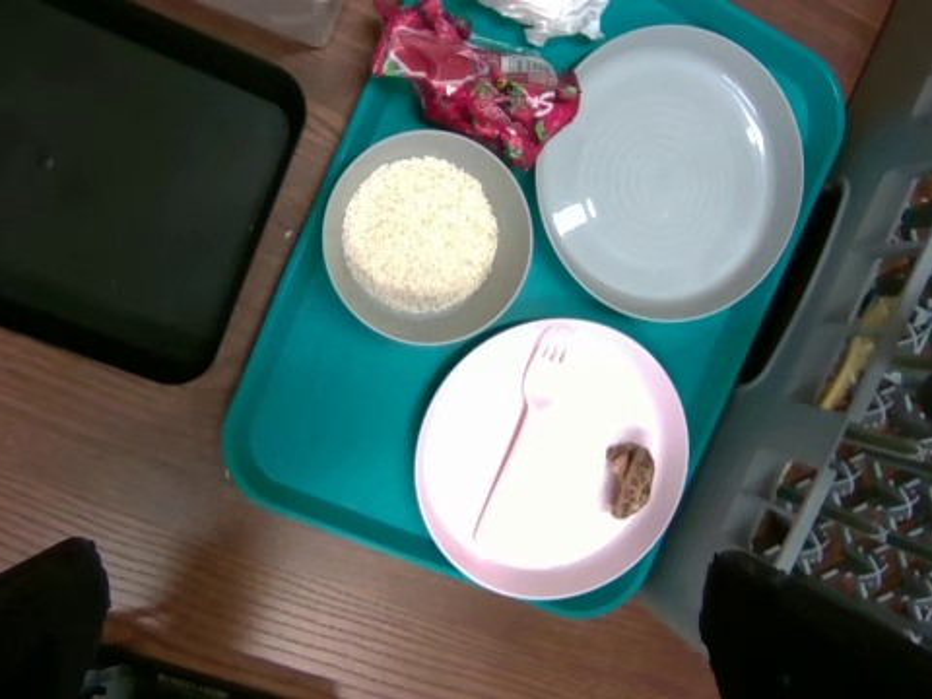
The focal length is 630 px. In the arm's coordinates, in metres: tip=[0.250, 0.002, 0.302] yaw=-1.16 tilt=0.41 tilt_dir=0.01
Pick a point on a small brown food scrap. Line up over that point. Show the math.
Small brown food scrap: at (630, 463)
Going straight down, the gripper lands at: (321, 364)
Gap right in the picture ≈ 0.205 m
Gap up in the picture ≈ -0.067 m
Picture right, in the arm's axes = (cos(yaw), sin(yaw)) = (cos(-1.16), sin(-1.16)) = (0.399, -0.917)
Picture up, in the arm's axes = (-sin(yaw), cos(yaw)) = (0.917, 0.399)
Move = gap right · picture right + gap up · picture up = 0.205 · (0.399, -0.917) + (-0.067) · (0.917, 0.399) = (0.020, -0.215) m
Goal = tip + move = (0.250, 0.002) + (0.020, -0.215) = (0.270, -0.213) m
Distance to move = √(0.020² + (-0.215)²) = 0.216 m
Lined up before moving (within 0.02 m)? 0.216 ≥ 0.02, so no
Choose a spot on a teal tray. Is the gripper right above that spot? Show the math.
Teal tray: at (336, 385)
Going straight down, the gripper lands at: (321, 364)
Gap right in the picture ≈ 0.010 m
Gap up in the picture ≈ -0.013 m
Picture right, in the arm's axes = (cos(yaw), sin(yaw)) = (cos(-1.16), sin(-1.16)) = (0.399, -0.917)
Picture up, in the arm's axes = (-sin(yaw), cos(yaw)) = (0.917, 0.399)
Move = gap right · picture right + gap up · picture up = 0.010 · (0.399, -0.917) + (-0.013) · (0.917, 0.399) = (-0.008, -0.014) m
Goal = tip + move = (0.250, 0.002) + (-0.008, -0.014) = (0.242, -0.012) m
Distance to move = √((-0.008)² + (-0.014)²) = 0.016 m
Lined up (within 0.02 m)? 0.016 < 0.02, so yes
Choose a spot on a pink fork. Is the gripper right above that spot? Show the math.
Pink fork: at (540, 381)
Going straight down, the gripper lands at: (321, 364)
Gap right in the picture ≈ 0.143 m
Gap up in the picture ≈ -0.011 m
Picture right, in the arm's axes = (cos(yaw), sin(yaw)) = (cos(-1.16), sin(-1.16)) = (0.399, -0.917)
Picture up, in the arm's axes = (-sin(yaw), cos(yaw)) = (0.917, 0.399)
Move = gap right · picture right + gap up · picture up = 0.143 · (0.399, -0.917) + (-0.011) · (0.917, 0.399) = (0.047, -0.136) m
Goal = tip + move = (0.250, 0.002) + (0.047, -0.136) = (0.297, -0.134) m
Distance to move = √(0.047² + (-0.136)²) = 0.144 m
Lined up (within 0.02 m)? 0.144 ≥ 0.02, so no
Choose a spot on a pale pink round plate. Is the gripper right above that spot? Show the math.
Pale pink round plate: at (552, 546)
Going straight down, the gripper lands at: (321, 364)
Gap right in the picture ≈ 0.156 m
Gap up in the picture ≈ -0.125 m
Picture right, in the arm's axes = (cos(yaw), sin(yaw)) = (cos(-1.16), sin(-1.16)) = (0.399, -0.917)
Picture up, in the arm's axes = (-sin(yaw), cos(yaw)) = (0.917, 0.399)
Move = gap right · picture right + gap up · picture up = 0.156 · (0.399, -0.917) + (-0.125) · (0.917, 0.399) = (-0.052, -0.193) m
Goal = tip + move = (0.250, 0.002) + (-0.052, -0.193) = (0.198, -0.191) m
Distance to move = √((-0.052)² + (-0.193)²) = 0.200 m
Lined up (within 0.02 m)? 0.200 ≥ 0.02, so no
